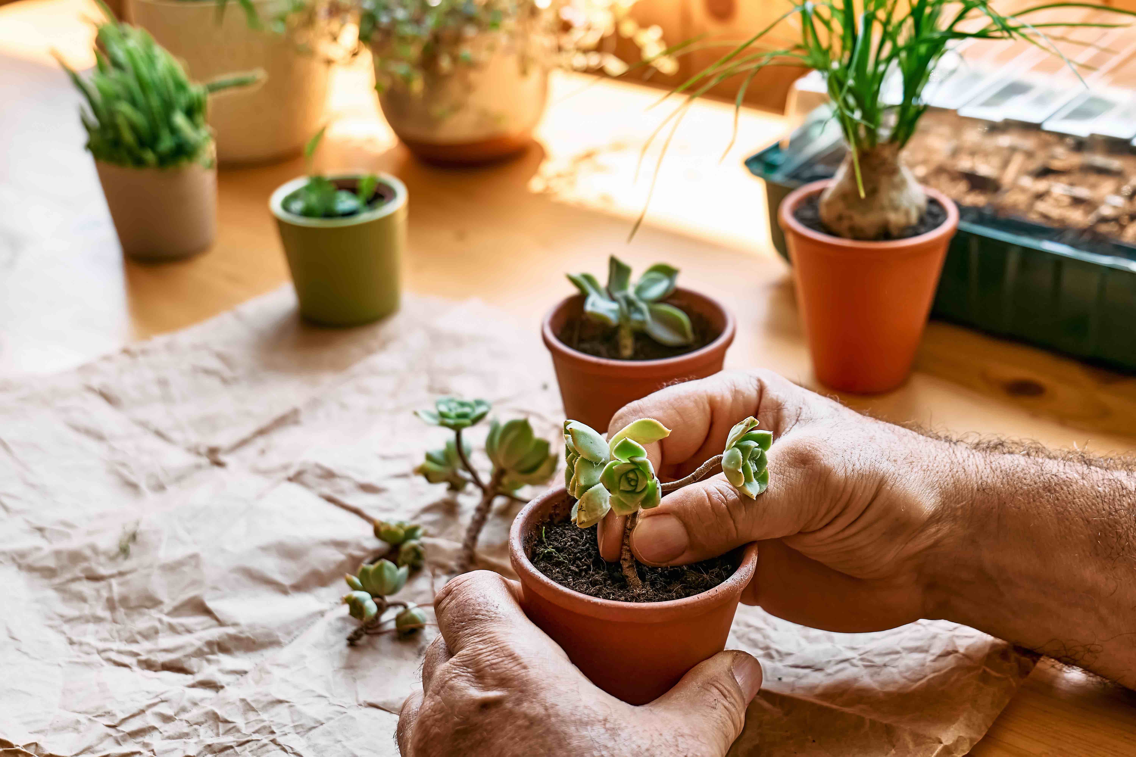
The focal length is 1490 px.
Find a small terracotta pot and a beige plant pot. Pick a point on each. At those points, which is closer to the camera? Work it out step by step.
Small terracotta pot: at (625, 628), depth ≈ 54.2 cm
Beige plant pot: at (473, 103), depth ≈ 103.6 cm
Depths: 54.2 < 103.6
Closer: small terracotta pot
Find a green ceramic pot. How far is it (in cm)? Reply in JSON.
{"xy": [345, 255], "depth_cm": 87.5}
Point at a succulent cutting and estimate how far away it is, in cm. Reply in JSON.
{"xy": [638, 479], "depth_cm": 52.6}
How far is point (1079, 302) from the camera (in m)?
0.801
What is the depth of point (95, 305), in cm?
92.5
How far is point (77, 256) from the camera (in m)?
0.988
